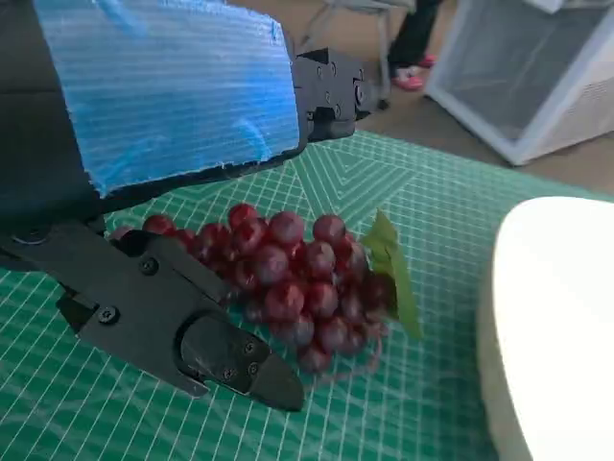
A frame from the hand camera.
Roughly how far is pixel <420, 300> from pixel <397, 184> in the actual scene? 11.3 cm
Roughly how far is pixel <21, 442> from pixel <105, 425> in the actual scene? 3.2 cm
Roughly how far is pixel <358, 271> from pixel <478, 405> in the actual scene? 10.0 cm
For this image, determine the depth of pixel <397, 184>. 31.7 cm
